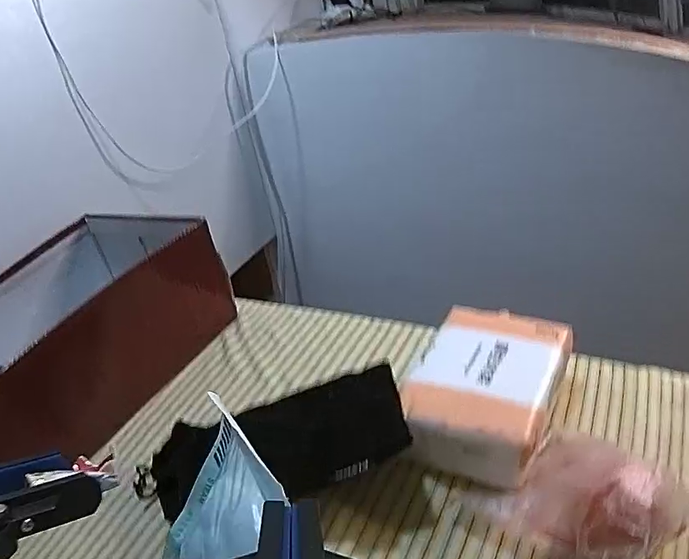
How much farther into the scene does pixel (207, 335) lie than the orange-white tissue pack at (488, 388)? ~6.1 inches
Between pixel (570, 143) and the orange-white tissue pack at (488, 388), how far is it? ~17.0 inches
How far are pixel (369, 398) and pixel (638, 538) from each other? ~6.1 inches
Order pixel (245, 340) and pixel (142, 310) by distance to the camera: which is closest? pixel (142, 310)
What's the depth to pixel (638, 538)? ~6.8 inches
